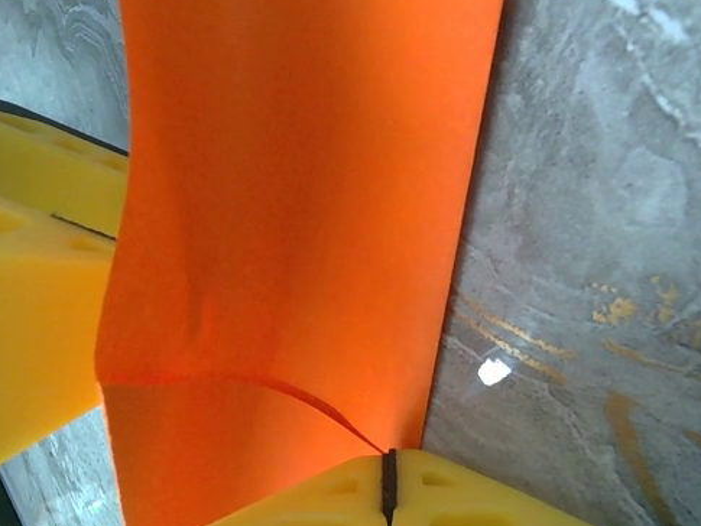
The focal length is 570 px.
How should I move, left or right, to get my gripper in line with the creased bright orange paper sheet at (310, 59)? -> left
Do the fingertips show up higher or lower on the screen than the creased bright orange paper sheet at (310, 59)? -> lower
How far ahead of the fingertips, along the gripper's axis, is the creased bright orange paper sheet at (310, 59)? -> 26 mm
